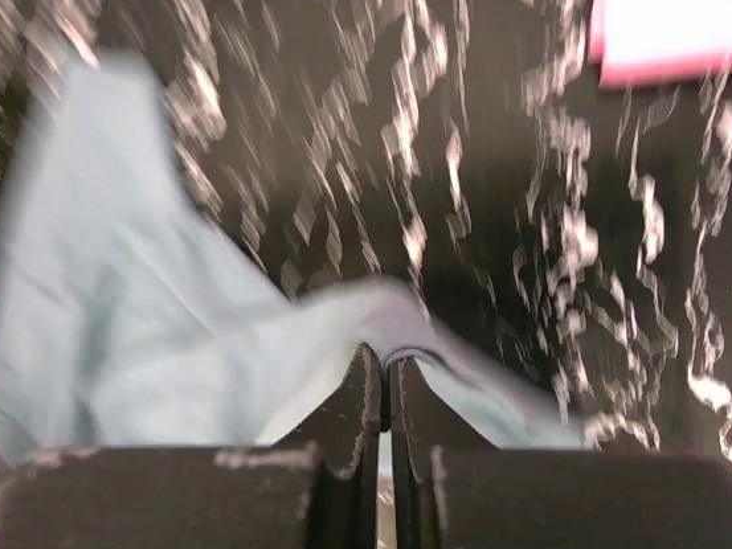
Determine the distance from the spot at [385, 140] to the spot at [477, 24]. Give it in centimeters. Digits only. 12.1
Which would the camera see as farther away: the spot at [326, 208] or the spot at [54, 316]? spot at [54, 316]
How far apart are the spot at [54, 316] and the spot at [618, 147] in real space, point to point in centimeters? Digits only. 53.9
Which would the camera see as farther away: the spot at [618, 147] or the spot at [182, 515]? spot at [618, 147]
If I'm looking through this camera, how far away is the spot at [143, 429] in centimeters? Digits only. 46.7
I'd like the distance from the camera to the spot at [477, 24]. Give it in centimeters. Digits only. 43.0
